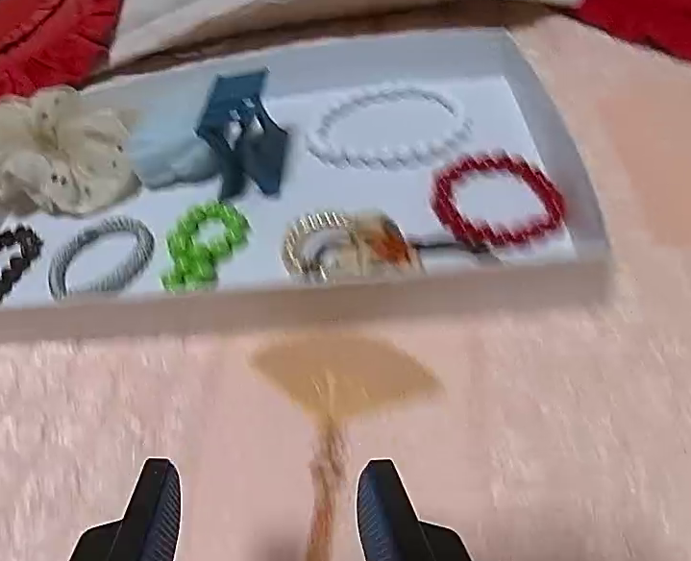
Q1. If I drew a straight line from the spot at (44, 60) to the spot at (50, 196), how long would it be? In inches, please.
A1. 7.0 in

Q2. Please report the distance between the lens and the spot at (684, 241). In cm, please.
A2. Approximately 24.5 cm.

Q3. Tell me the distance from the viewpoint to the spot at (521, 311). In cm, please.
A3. 23.1 cm from the camera.

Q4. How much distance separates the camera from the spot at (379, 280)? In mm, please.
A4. About 224 mm from the camera.

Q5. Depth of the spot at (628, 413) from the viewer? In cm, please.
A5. It's 19.2 cm away.

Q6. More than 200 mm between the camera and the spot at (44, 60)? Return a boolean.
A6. true

